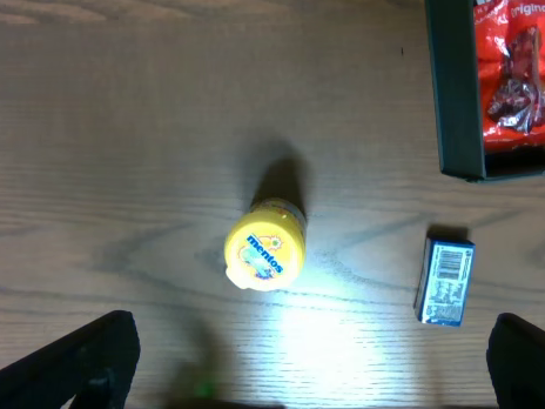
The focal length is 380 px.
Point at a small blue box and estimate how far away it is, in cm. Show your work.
Position in the image: (449, 255)
Edge pixels: (436, 324), (451, 243)
Size in the image = √((451 - 436)² + (324 - 243)²) = 82 px
Real size ≈ 7.5 cm
Depth = focal length × real size / size in the image = 380 × 7.5 / 82 = 34.8 cm
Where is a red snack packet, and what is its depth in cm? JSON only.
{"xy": [539, 113], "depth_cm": 28.3}
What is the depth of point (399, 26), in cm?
32.5
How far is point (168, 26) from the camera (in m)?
0.33
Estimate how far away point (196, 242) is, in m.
0.35
